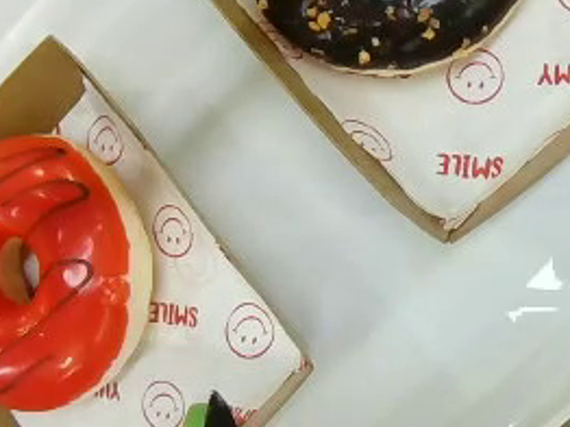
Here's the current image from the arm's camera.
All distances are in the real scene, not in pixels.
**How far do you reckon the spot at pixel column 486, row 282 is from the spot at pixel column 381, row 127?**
5.8cm.

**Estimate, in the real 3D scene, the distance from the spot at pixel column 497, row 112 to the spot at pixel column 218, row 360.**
12.0cm.

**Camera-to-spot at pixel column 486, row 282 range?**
23.5cm.

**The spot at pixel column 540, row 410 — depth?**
21.9cm.

